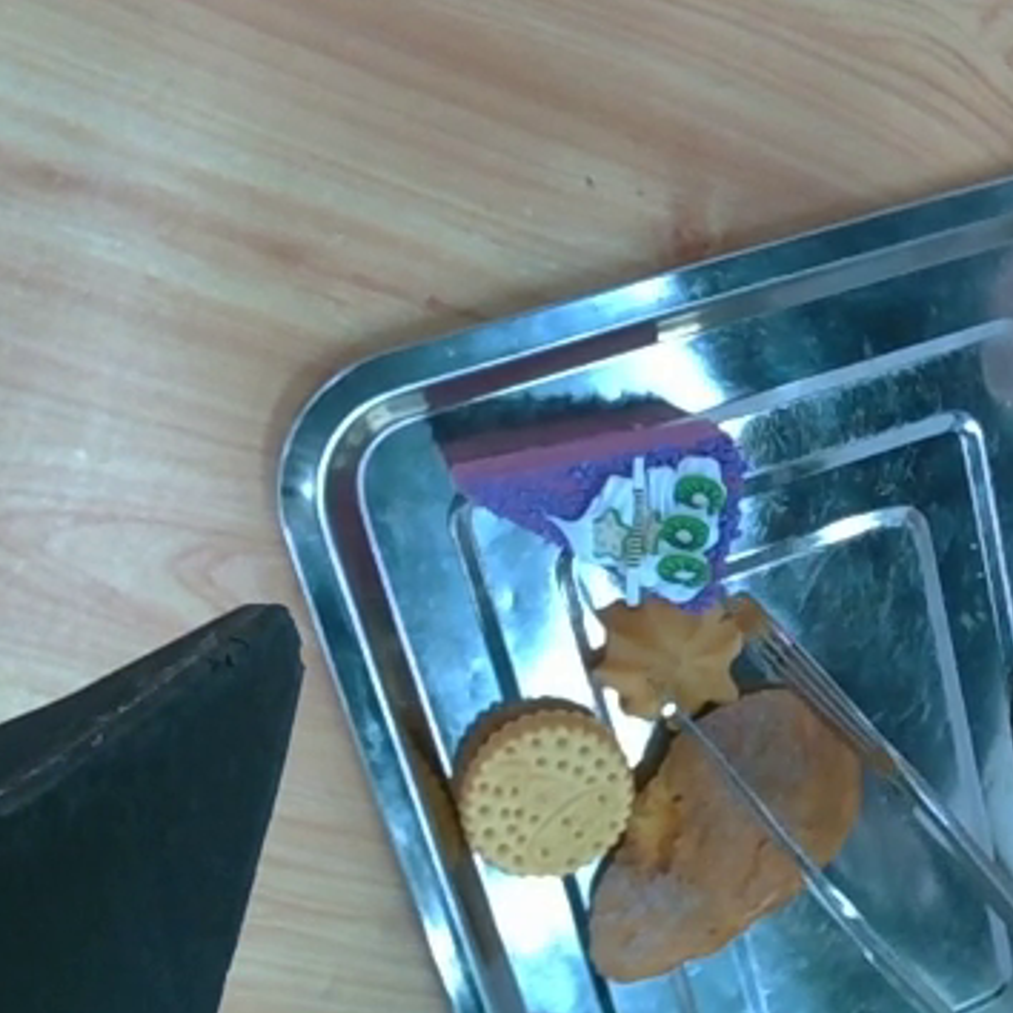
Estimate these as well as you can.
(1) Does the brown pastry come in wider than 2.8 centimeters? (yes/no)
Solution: yes
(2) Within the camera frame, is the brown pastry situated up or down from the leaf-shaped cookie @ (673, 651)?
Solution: down
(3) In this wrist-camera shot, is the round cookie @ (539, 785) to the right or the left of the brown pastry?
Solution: left
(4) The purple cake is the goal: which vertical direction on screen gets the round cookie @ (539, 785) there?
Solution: up
